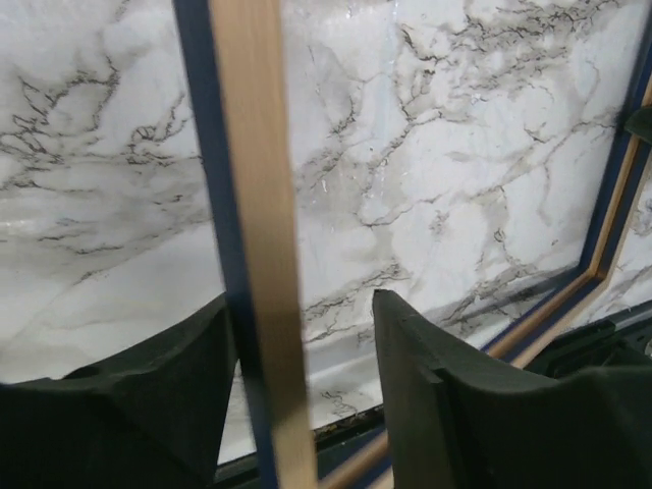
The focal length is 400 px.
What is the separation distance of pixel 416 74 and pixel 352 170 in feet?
0.190

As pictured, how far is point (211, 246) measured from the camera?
0.189 m

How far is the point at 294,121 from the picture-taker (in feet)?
0.601

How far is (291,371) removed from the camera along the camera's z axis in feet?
0.460

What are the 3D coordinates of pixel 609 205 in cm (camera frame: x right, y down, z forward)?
(22.7, -3.6, 31.9)

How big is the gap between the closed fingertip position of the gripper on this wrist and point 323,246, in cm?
7.2

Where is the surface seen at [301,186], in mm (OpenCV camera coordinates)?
(-14, -31, 198)

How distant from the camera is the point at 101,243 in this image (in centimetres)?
16.6

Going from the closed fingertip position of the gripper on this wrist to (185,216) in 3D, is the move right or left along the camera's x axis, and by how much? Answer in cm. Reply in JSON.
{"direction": "left", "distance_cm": 5.7}

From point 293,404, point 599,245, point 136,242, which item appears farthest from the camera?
point 599,245

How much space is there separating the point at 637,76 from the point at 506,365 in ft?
1.018

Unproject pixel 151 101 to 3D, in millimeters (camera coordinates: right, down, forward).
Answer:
(-69, -58, 154)

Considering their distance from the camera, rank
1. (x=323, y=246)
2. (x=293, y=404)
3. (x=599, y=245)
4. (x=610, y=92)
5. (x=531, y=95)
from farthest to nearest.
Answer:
(x=599, y=245) → (x=610, y=92) → (x=531, y=95) → (x=323, y=246) → (x=293, y=404)

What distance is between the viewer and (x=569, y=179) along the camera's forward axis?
0.965 ft

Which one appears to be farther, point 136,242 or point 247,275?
point 136,242

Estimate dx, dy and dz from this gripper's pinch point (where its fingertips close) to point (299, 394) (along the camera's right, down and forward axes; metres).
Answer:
(-0.005, 0.034, -0.004)

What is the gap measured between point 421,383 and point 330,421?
217 mm

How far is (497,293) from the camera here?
310 mm

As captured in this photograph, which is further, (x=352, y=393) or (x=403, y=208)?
(x=352, y=393)

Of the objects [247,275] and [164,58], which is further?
[164,58]

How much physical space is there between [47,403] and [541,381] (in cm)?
6.9

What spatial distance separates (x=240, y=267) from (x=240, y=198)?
0.072 ft

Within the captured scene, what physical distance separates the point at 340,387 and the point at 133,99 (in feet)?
0.688

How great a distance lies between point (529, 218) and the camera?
29.0cm

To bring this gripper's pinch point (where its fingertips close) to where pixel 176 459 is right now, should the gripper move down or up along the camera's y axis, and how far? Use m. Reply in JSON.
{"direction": "down", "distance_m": 0.025}

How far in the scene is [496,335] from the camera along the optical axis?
31.9cm

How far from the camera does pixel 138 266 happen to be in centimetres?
17.7
